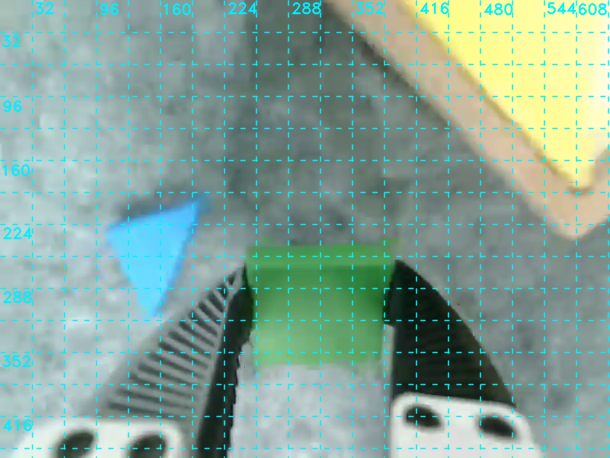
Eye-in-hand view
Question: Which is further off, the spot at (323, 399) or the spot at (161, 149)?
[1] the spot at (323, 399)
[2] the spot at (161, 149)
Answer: [1] the spot at (323, 399)

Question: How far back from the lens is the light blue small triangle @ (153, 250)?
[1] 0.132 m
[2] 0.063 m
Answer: [1] 0.132 m

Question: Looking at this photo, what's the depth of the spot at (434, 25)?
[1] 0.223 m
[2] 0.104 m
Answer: [2] 0.104 m

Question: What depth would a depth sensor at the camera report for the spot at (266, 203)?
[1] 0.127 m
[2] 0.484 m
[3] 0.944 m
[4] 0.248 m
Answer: [1] 0.127 m

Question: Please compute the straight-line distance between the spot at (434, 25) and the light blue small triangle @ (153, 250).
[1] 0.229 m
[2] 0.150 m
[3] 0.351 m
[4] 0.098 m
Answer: [4] 0.098 m

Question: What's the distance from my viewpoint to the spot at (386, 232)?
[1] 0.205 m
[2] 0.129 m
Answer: [2] 0.129 m

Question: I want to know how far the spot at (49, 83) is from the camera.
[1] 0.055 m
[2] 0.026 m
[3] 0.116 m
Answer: [3] 0.116 m

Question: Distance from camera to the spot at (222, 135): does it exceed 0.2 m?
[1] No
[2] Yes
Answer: [1] No

